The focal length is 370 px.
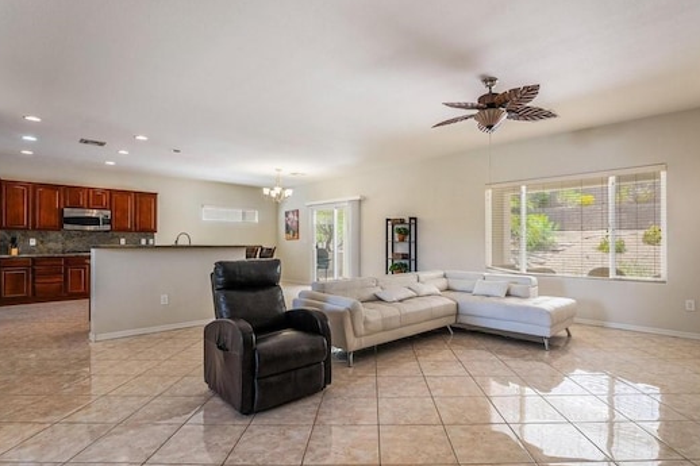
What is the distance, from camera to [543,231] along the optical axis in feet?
17.7

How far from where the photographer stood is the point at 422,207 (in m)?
6.99

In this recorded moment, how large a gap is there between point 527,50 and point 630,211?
3.10 meters

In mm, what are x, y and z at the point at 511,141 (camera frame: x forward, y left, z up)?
(5638, -2541, 1437)

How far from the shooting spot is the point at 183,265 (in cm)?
525

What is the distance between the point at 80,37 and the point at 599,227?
235 inches

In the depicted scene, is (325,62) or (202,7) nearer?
(202,7)

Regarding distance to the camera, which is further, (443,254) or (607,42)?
(443,254)

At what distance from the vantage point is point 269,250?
7.80 m

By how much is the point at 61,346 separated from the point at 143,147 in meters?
3.28

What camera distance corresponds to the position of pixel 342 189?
8.76 metres

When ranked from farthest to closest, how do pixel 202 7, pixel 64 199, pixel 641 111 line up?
pixel 64 199
pixel 641 111
pixel 202 7

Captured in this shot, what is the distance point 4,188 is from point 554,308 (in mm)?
9174

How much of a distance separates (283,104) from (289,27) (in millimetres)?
1522

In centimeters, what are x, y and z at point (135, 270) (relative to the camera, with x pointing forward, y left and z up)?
(487, 267, -48)

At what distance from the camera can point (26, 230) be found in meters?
7.56

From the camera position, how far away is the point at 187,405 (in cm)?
275

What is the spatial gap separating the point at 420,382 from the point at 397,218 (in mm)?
4672

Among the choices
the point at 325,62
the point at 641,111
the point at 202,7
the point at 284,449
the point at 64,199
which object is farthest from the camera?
the point at 64,199

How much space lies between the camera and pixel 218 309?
10.4 feet

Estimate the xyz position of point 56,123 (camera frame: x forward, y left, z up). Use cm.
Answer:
(516, 380, 142)

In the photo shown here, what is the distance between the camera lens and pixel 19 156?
7.26m
